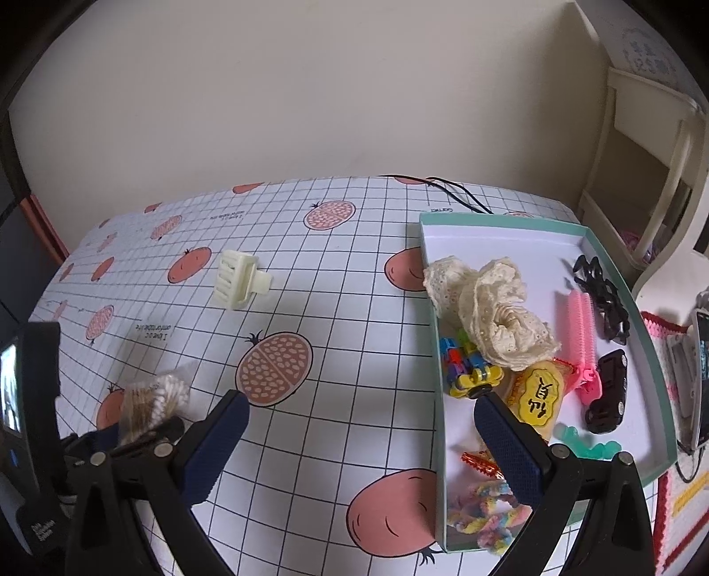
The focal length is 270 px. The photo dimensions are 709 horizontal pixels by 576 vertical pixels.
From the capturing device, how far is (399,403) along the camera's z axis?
0.185m

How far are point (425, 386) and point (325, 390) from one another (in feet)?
0.240

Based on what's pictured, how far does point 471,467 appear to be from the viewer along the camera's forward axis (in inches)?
5.80

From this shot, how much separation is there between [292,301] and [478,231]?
21.2cm

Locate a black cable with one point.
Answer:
[449, 193]

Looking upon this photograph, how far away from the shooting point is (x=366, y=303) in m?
0.242

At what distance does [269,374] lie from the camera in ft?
0.678

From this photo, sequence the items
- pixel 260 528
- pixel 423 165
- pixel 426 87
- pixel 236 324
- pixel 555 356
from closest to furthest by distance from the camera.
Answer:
1. pixel 260 528
2. pixel 555 356
3. pixel 236 324
4. pixel 426 87
5. pixel 423 165

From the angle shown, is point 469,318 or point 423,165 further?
point 423,165

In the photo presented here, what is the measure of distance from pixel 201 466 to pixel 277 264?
0.810ft

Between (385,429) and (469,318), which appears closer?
(469,318)

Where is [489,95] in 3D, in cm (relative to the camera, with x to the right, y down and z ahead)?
(20.9, -34.8, 29.4)

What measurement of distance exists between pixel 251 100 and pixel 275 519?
0.586 m

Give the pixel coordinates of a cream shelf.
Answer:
(642, 150)

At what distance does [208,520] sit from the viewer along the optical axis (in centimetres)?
13.3

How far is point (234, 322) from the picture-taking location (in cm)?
24.1

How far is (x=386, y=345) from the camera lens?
0.704 feet

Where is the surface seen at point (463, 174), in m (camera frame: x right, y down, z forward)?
(0.188, -0.250, 0.422)

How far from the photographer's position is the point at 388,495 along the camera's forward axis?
0.146m
